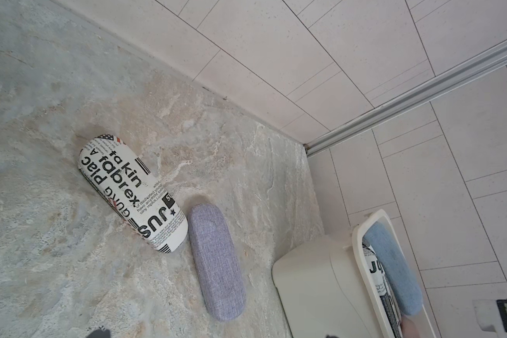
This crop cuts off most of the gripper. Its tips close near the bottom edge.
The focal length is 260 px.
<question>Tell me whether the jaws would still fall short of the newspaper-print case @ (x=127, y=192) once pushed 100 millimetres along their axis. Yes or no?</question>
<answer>Yes.</answer>
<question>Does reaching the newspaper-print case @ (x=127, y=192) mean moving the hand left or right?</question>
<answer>Left.</answer>
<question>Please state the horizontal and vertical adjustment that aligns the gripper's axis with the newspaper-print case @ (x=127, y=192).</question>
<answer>Left by 106 millimetres, down by 50 millimetres.</answer>
